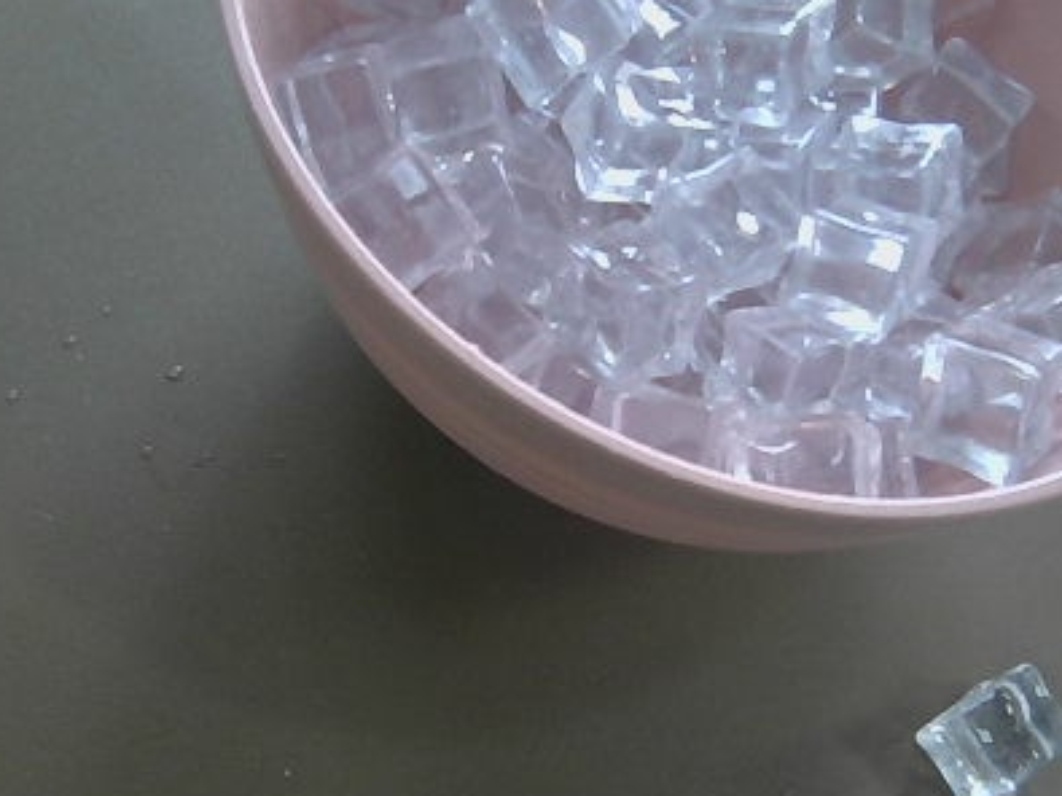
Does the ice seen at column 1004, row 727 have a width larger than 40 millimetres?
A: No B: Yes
A: No

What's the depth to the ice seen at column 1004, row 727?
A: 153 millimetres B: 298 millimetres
B: 298 millimetres

